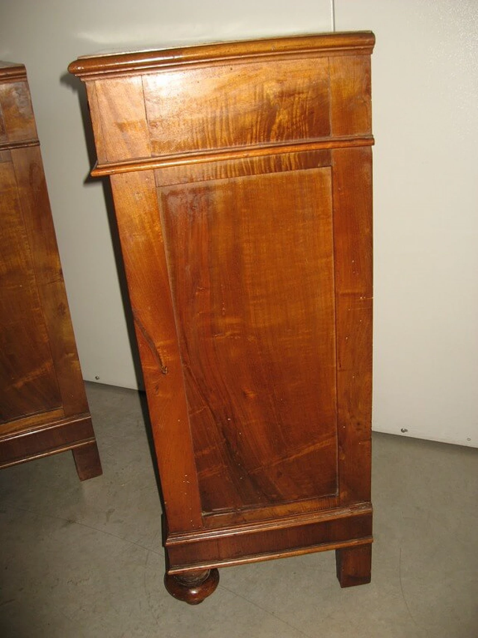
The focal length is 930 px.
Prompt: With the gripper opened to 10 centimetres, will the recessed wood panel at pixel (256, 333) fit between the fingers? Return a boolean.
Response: False

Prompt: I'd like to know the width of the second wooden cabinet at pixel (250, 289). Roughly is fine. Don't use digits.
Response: Thirty-eight centimetres.

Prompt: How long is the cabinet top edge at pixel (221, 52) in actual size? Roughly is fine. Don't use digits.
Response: Forty-five centimetres.

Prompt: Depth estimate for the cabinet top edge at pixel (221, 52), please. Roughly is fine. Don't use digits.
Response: One hundred thirty-five centimetres.

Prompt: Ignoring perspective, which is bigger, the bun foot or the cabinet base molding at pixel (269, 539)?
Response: The cabinet base molding.

